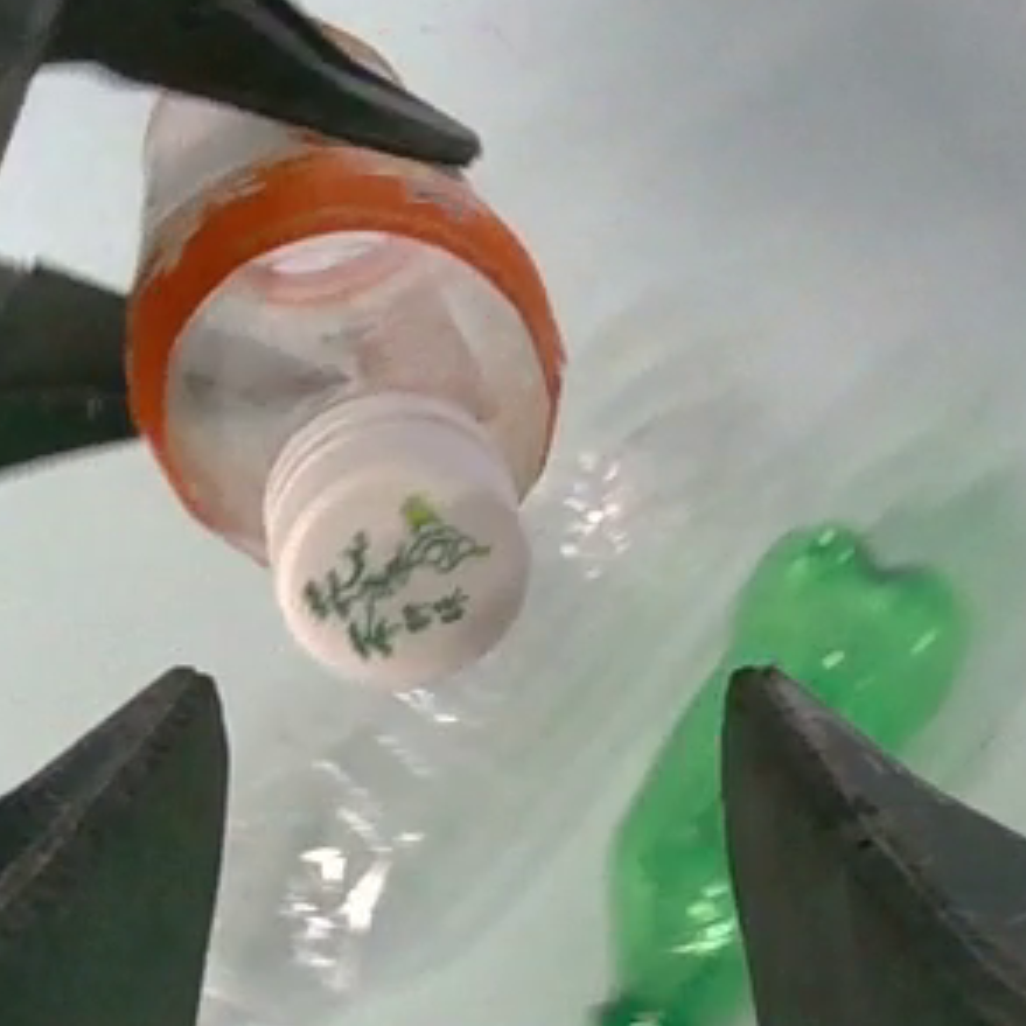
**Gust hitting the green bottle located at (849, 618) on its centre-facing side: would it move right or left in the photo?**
right

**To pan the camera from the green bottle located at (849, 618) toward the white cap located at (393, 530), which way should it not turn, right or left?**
right

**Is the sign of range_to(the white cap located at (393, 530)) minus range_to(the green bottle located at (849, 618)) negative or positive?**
negative

